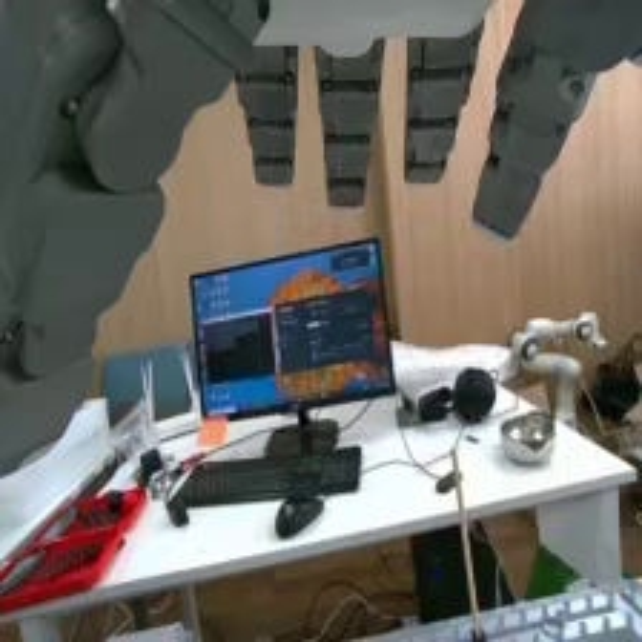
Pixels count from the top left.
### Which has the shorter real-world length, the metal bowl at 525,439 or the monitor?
the metal bowl

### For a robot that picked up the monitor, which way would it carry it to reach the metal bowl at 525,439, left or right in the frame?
right

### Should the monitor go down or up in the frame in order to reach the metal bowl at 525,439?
down

